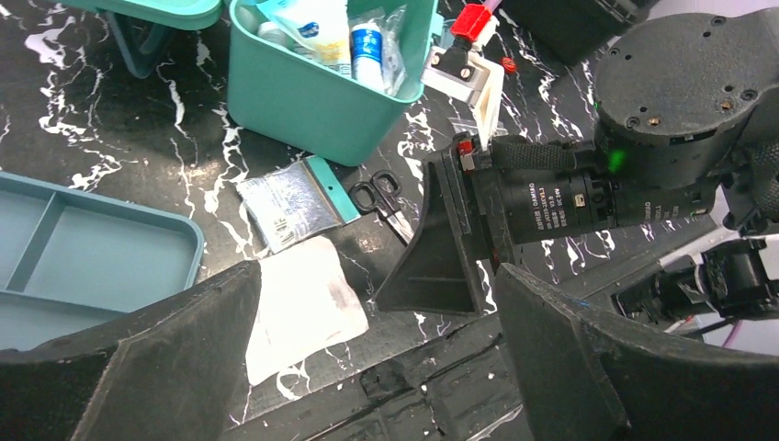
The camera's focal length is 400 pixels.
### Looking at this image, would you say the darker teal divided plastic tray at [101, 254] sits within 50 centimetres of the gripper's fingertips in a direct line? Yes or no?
Yes

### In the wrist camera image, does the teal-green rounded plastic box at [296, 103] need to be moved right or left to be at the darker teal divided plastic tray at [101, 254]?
left

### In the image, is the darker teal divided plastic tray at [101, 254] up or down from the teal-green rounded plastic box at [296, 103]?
down

